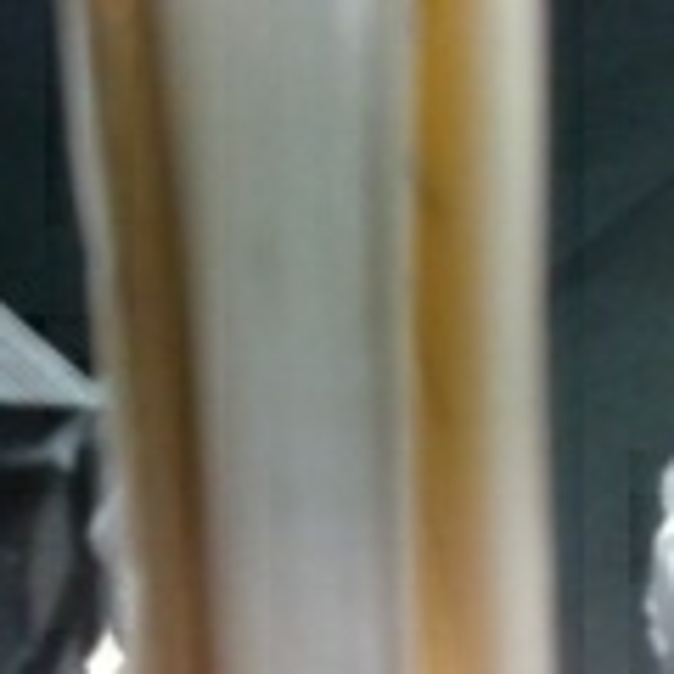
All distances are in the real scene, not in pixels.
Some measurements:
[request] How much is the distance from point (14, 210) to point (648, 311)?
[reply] About 41.6 cm
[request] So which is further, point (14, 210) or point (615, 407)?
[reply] Point (14, 210)
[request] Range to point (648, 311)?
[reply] About 46.2 cm
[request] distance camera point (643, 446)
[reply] About 51.3 cm
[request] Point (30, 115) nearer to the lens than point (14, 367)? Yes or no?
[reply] No
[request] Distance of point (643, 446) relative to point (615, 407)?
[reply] About 3.3 cm
